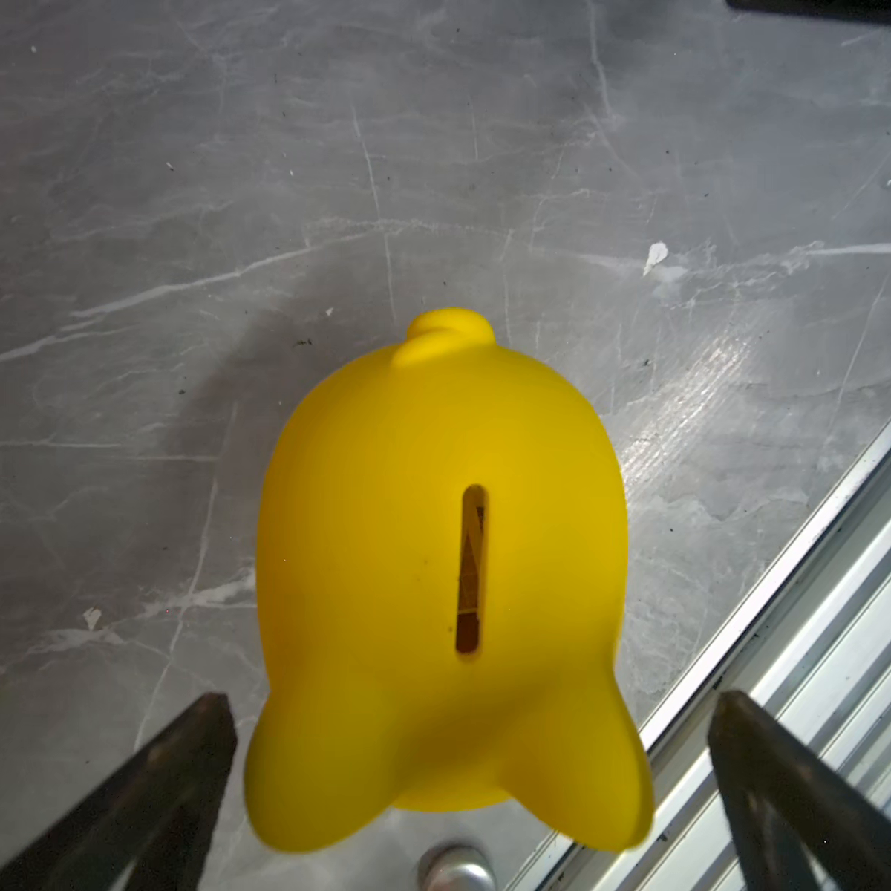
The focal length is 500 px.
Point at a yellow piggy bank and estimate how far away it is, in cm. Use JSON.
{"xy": [439, 567], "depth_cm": 9.7}
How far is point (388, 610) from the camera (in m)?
0.096
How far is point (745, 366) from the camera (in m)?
0.206
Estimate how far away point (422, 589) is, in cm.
9.6
